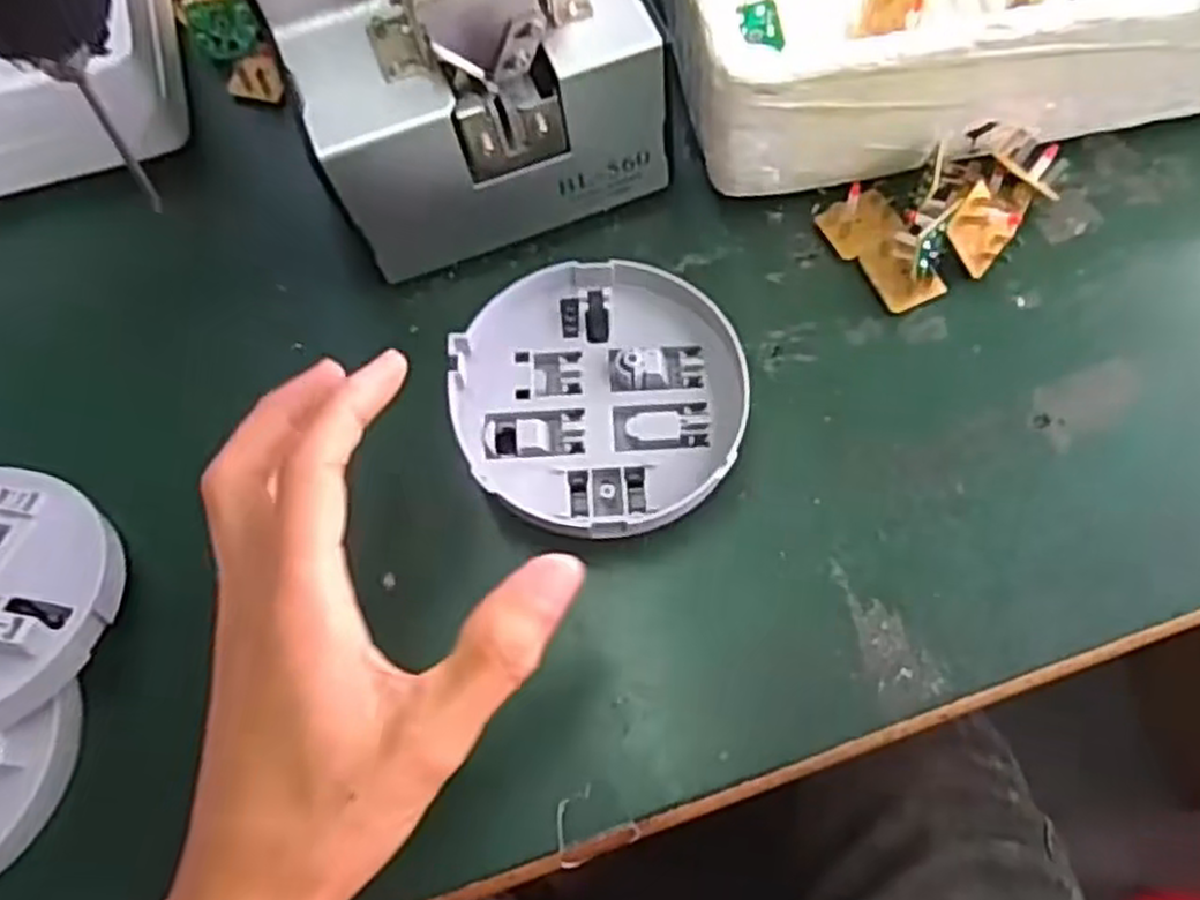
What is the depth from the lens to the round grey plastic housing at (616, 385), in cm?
33.6
